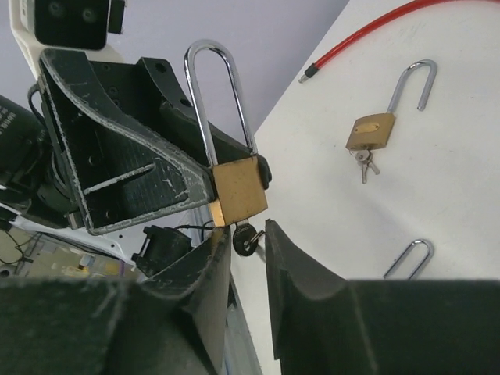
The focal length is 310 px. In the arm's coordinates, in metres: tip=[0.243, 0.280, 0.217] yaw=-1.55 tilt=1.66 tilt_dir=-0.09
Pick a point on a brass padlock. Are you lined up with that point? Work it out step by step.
Brass padlock: pixel (240, 199)
Spot straight below the gripper: (248, 225)
Offset right in the image ≈ 0.015 m (as if seen from straight overhead; perspective puts the point's pixel left of the landing spot)
Offset up in the image ≈ -0.004 m
Image right, in the arm's axes = (cos(yaw), sin(yaw)) = (cos(-1.55), sin(-1.55)) = (0.021, -1.000)
Image up, in the arm's axes = (-sin(yaw), cos(yaw)) = (1.000, 0.021)
Move = offset right * image right + offset up * image up = 0.015 * (0.021, -1.000) + (-0.004) * (1.000, 0.021) = (-0.004, -0.015) m
Goal = tip + move = (0.243, 0.280) + (-0.004, -0.015) = (0.239, 0.265) m
Length of the move = sqrt((-0.004)^2 + (-0.015)^2) = 0.016 m
Lined up (within 0.02 m)? 0.016 < 0.02, so yes
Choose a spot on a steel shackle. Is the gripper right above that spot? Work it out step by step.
Steel shackle: pixel (201, 44)
Spot straight below the gripper: (248, 225)
Offset right in the image ≈ 0.048 m (as if seen from straight overhead; perspective puts the point's pixel left of the landing spot)
Offset up in the image ≈ 0.027 m
Image right, in the arm's axes = (cos(yaw), sin(yaw)) = (cos(-1.55), sin(-1.55)) = (0.021, -1.000)
Image up, in the arm's axes = (-sin(yaw), cos(yaw)) = (1.000, 0.021)
Move = offset right * image right + offset up * image up = 0.048 * (0.021, -1.000) + 0.027 * (1.000, 0.021) = (0.028, -0.047) m
Goal = tip + move = (0.243, 0.280) + (0.028, -0.047) = (0.271, 0.233) m
Length of the move = sqrt(0.028^2 + (-0.047)^2) = 0.055 m
Lined up (within 0.02 m)? 0.055 >= 0.02, so no
